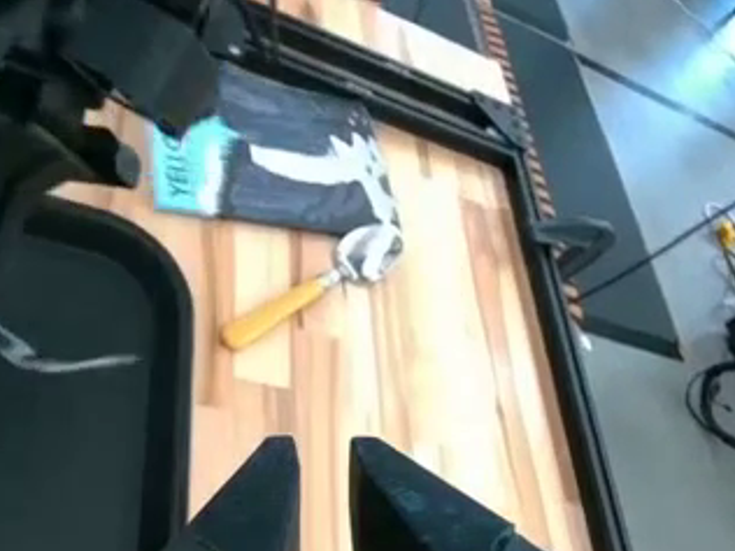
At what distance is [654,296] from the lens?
259.2cm

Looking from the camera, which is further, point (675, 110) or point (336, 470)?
point (675, 110)

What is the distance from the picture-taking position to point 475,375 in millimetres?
617

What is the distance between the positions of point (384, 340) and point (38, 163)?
33.5 cm

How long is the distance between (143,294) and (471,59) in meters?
0.54

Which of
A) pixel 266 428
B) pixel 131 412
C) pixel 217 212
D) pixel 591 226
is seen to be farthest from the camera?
pixel 591 226

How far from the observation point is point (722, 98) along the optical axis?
3.95m

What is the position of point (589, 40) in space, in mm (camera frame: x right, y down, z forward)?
(934, -1001, 3485)

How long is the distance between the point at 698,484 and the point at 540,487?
70.31 inches

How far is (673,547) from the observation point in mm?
1941

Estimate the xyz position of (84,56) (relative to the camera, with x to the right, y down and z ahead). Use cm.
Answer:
(-10.6, -8.2, 27.6)

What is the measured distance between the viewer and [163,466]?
0.41 meters

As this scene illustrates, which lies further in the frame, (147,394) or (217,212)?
(217,212)

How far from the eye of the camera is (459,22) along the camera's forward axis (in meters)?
2.92

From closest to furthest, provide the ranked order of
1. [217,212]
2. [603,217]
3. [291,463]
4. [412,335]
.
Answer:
[291,463] → [217,212] → [412,335] → [603,217]

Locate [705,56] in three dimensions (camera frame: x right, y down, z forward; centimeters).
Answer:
(168.1, -109.1, 416.1)

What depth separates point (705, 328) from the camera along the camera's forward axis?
8.697 ft

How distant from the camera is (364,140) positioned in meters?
0.69

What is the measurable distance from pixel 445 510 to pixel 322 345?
46.6cm

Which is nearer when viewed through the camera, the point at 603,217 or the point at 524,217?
the point at 524,217

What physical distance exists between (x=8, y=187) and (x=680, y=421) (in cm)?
227.8

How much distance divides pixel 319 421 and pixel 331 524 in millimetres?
71

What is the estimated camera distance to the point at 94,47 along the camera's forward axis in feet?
0.91
